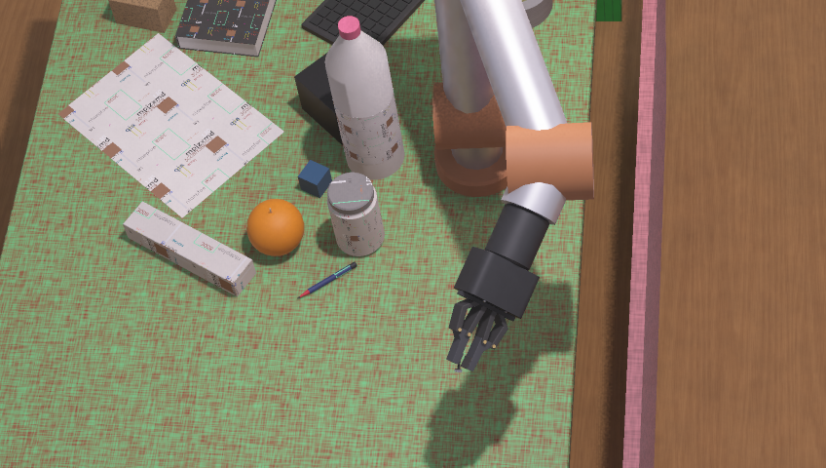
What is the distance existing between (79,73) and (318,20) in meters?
0.385

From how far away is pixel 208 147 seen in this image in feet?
10.311

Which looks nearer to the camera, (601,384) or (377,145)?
(377,145)

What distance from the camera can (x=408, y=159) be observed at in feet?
10.144

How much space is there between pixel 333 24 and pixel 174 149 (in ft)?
1.058

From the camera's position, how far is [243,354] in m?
2.933

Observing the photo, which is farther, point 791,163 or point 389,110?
point 791,163

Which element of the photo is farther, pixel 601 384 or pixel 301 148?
pixel 601 384

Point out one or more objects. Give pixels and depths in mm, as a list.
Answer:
- bottle (364, 102): 2921 mm
- jar (355, 214): 2913 mm

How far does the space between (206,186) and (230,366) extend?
31.8 cm

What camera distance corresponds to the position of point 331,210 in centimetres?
292.8

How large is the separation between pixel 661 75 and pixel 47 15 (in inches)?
54.01

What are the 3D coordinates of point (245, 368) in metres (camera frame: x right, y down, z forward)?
(-0.236, 0.189, 2.920)

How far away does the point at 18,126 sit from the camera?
13.097ft

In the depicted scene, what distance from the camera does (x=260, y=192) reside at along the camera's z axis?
3.087 metres

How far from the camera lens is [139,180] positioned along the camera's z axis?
3.122 m

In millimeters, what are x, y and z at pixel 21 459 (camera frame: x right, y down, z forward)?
(-545, 314, 2876)

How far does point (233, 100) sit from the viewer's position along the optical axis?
318.8cm
